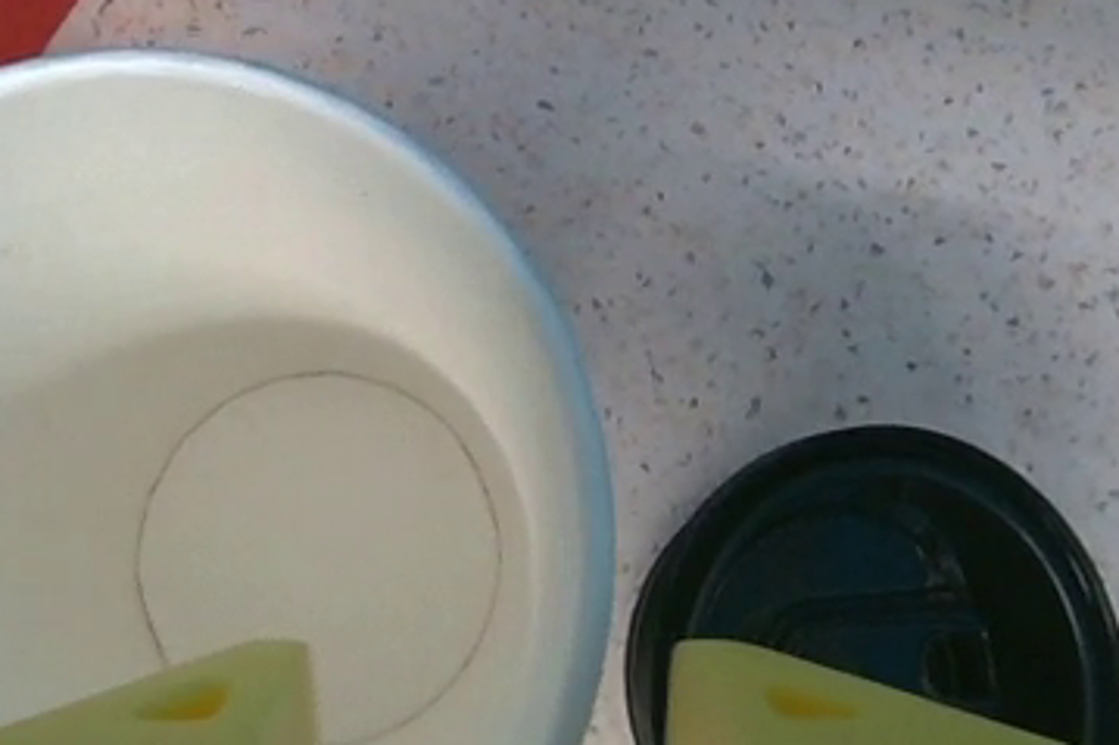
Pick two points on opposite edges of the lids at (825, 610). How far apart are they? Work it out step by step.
True size ≈ 8.7 cm
Opposite edges: (628, 632), (1102, 581)
Size in the image = √((1102 − 628)² + (632 − 581)²) = 477 px
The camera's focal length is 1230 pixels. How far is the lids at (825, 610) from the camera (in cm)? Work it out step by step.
Depth = focal length × true size ÷ size in the image = 1230 × 8.7 ÷ 477 = 22.4 cm
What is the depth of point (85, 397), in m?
0.178
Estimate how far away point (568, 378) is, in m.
0.122
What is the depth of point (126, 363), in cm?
18.3
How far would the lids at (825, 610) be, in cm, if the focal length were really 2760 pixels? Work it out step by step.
Depth = focal length × true size ÷ size in the image = 2760 × 8.7 ÷ 477 = 50.3 cm
